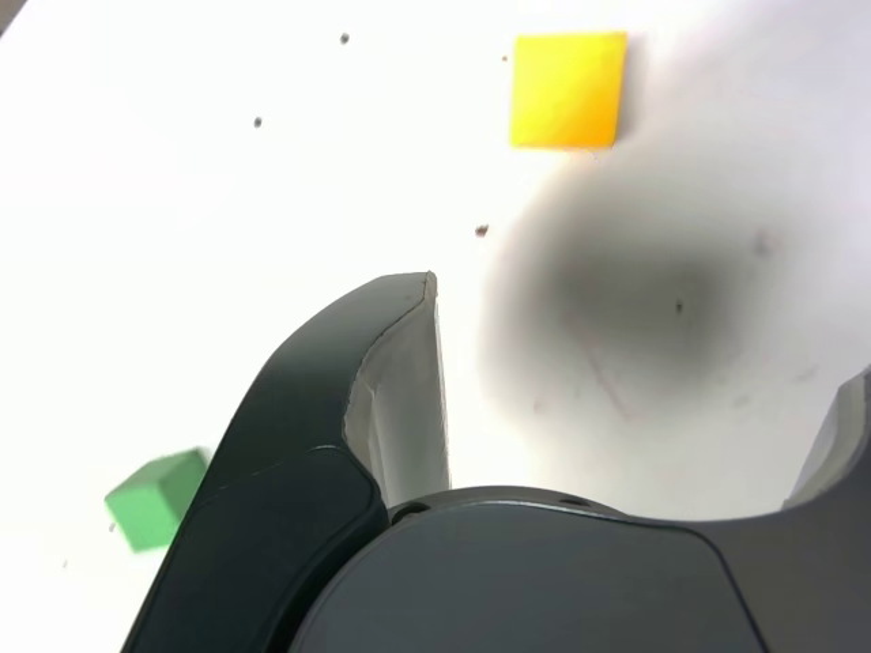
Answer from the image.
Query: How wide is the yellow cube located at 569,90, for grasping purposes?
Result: I'd estimate 0.040 meters.
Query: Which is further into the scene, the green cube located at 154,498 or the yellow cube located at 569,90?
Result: The green cube.
